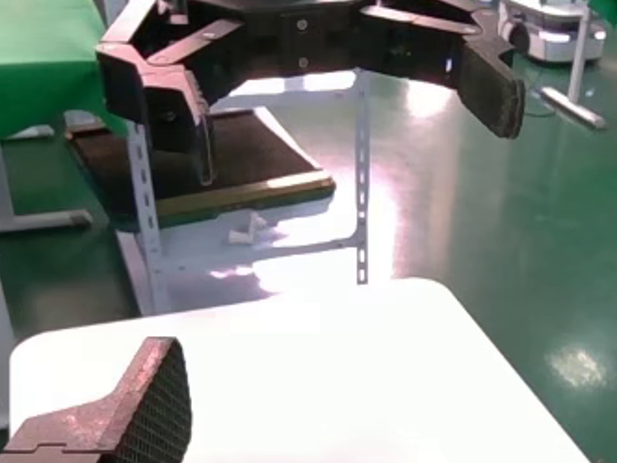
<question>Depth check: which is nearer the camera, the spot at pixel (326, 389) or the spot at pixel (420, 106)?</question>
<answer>The spot at pixel (326, 389)</answer>
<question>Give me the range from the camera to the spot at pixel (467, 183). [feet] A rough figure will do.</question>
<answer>10 ft</answer>
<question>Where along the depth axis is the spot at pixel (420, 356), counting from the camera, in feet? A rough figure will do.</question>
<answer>3 ft</answer>
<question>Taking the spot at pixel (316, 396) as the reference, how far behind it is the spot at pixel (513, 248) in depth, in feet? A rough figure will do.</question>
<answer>5 ft</answer>
